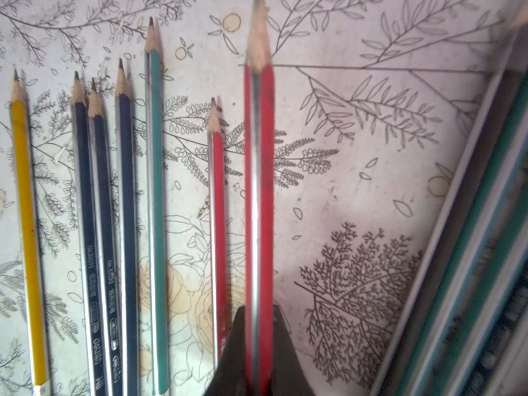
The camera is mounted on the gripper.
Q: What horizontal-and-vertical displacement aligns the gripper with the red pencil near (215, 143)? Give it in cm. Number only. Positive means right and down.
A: [-1.9, -6.3]
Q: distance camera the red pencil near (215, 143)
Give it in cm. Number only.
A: 9.8
